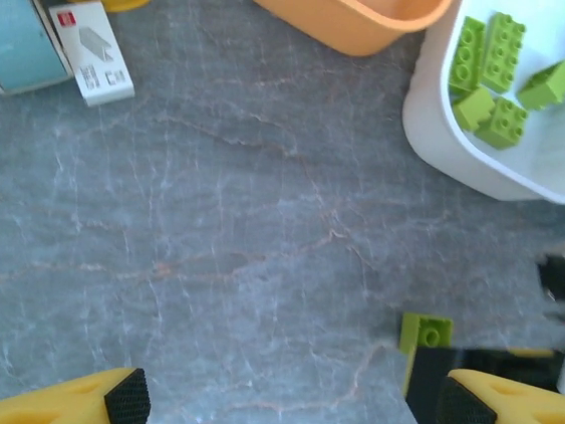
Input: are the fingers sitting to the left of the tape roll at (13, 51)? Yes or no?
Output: no
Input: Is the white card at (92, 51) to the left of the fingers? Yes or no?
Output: yes
